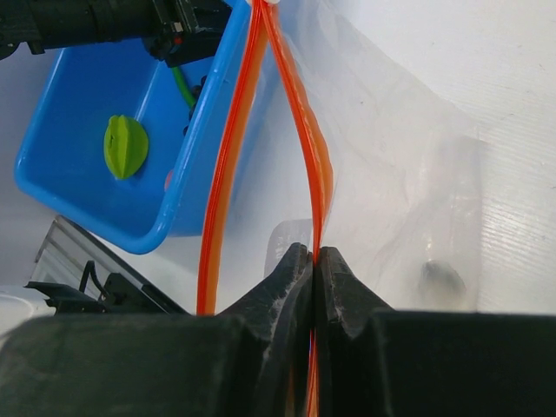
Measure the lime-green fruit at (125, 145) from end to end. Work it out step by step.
Actual size ≈ 9.1 cm
Edge pixels: (125, 116), (125, 178)
Size in the image = 178 - 116 = 62 px
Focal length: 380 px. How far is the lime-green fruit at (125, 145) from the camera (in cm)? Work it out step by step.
Depth = focal length · actual size / size in the image = 380 · 9.1 / 62 = 55.8 cm
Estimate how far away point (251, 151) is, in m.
0.477
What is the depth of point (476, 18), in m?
0.392
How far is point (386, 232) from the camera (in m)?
0.385
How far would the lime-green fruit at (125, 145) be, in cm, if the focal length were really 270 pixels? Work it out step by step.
Depth = focal length · actual size / size in the image = 270 · 9.1 / 62 = 39.6 cm
